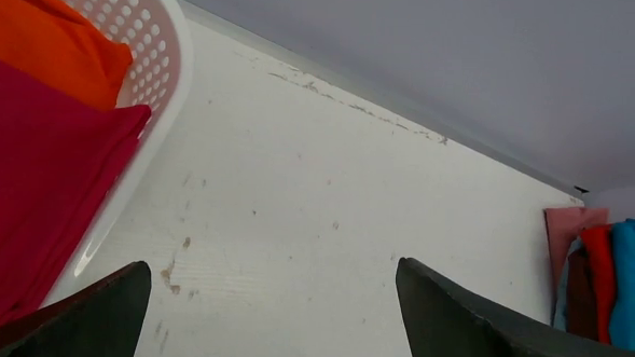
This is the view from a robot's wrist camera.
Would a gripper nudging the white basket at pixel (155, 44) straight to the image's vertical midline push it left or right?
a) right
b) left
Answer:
a)
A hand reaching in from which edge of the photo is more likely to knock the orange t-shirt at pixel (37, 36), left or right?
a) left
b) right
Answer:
a)
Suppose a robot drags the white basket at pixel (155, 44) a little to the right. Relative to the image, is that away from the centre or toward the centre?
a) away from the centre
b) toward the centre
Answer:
b)
